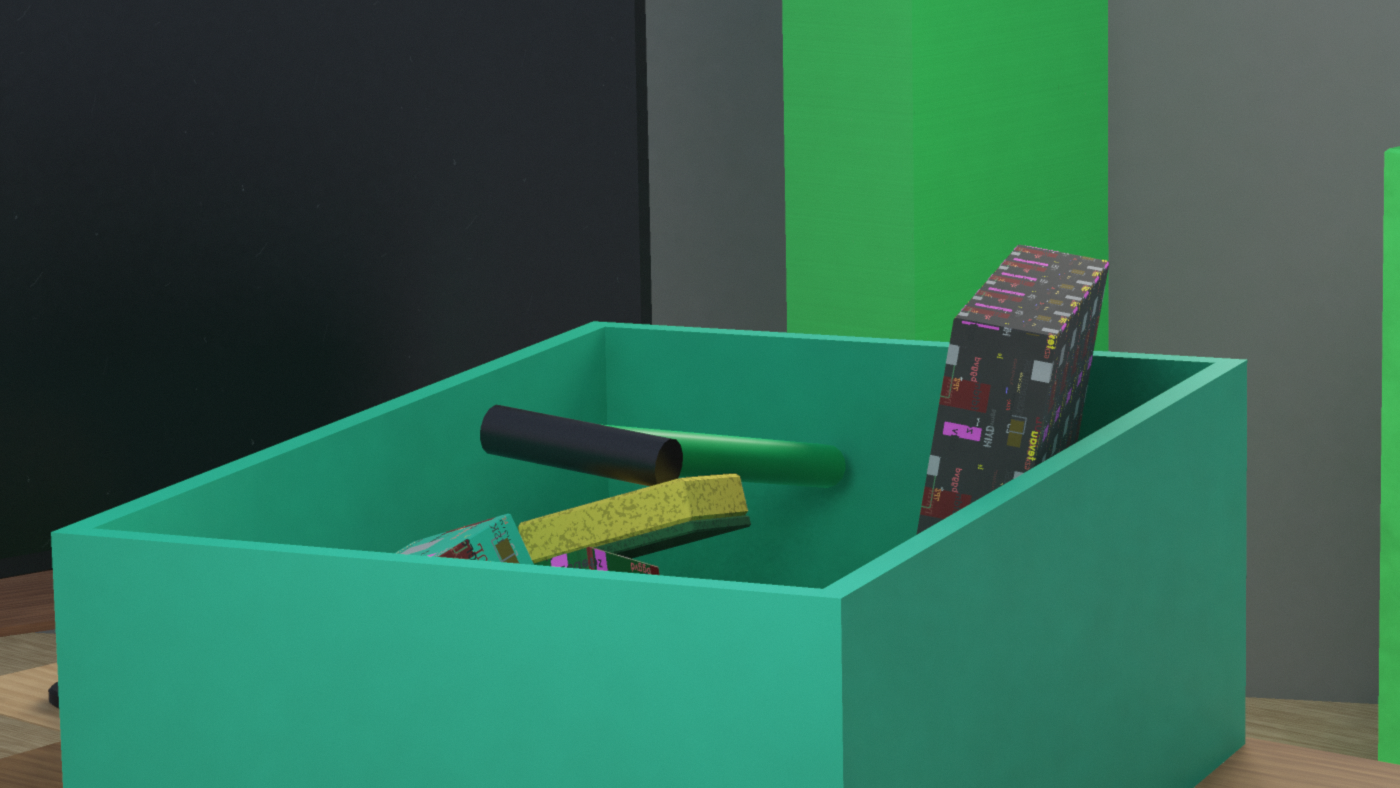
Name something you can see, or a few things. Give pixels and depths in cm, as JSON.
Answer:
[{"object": "sponge", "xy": [642, 519], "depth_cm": 227.4}]

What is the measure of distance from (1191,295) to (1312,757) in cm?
341.6

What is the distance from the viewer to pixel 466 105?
2696 millimetres

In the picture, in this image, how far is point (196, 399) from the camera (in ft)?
8.546

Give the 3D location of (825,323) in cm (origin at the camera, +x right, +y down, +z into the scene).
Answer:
(14.8, -8.3, 528.7)

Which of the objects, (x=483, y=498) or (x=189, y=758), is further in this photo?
(x=483, y=498)

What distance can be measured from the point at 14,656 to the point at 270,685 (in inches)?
169.60

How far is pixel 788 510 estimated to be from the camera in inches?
102.44

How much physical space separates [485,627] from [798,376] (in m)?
0.593

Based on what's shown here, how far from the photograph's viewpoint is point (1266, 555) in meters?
5.921

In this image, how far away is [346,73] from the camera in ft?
8.657

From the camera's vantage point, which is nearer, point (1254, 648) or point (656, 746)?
point (656, 746)

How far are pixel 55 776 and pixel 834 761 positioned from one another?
688 millimetres

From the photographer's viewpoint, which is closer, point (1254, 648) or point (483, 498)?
point (483, 498)

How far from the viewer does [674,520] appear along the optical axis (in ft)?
7.434

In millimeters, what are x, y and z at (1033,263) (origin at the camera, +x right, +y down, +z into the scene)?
(181, -71, 2438)

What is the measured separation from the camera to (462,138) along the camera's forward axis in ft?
8.849

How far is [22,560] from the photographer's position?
2.547m
